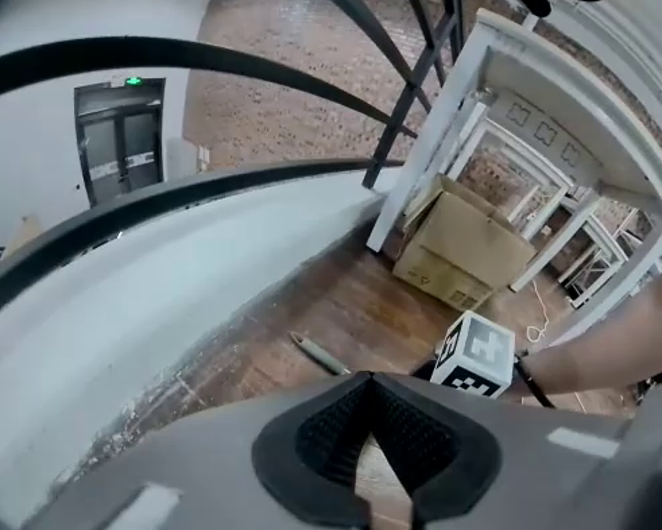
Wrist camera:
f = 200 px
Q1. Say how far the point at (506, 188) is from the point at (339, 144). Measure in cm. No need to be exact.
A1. Approximately 194 centimeters.

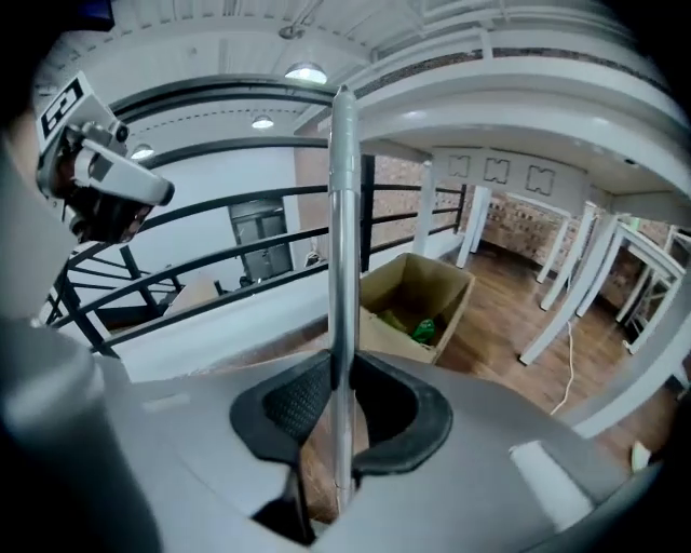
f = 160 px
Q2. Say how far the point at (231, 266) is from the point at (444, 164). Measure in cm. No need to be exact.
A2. Approximately 580 centimeters.

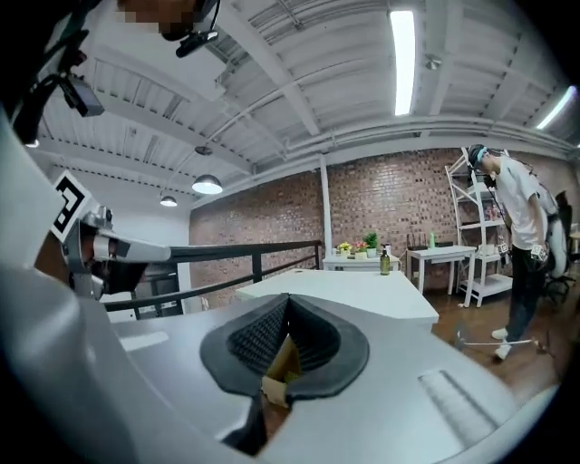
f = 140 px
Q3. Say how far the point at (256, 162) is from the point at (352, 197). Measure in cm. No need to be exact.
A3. Approximately 230 centimeters.

